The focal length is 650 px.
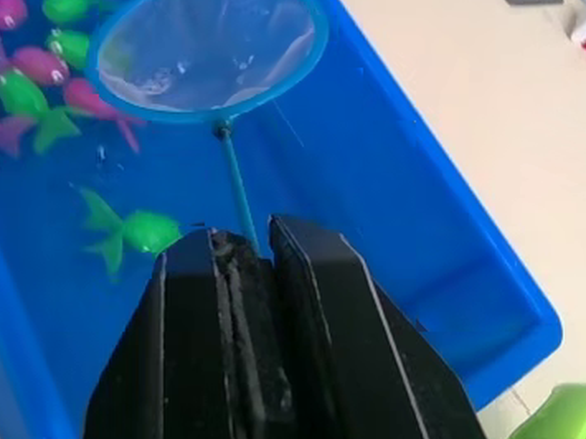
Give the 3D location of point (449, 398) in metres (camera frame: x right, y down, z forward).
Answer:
(0.015, 0.017, 0.065)

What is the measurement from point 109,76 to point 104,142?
0.071 meters

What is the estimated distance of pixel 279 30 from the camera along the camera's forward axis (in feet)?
0.670

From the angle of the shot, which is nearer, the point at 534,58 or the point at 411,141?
the point at 411,141

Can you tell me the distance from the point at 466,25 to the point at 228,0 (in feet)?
1.147

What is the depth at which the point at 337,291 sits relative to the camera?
71 mm

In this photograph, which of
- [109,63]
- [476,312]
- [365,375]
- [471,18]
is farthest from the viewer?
[471,18]

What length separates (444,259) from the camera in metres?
0.279

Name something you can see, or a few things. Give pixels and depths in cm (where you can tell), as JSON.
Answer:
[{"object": "toy fish", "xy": [7, 91], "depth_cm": 23.6}, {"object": "net", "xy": [208, 45]}]

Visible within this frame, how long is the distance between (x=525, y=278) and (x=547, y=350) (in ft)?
0.091

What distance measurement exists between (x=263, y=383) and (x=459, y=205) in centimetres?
21.6

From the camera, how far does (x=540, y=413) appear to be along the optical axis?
243 millimetres

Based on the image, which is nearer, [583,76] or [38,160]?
[38,160]

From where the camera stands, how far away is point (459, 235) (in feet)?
0.892

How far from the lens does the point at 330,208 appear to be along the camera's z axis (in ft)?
1.002

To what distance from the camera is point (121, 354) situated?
0.064 metres

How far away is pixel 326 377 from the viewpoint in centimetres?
6.3

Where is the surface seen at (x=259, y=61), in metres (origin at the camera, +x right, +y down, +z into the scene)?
(-0.010, -0.049, 0.200)
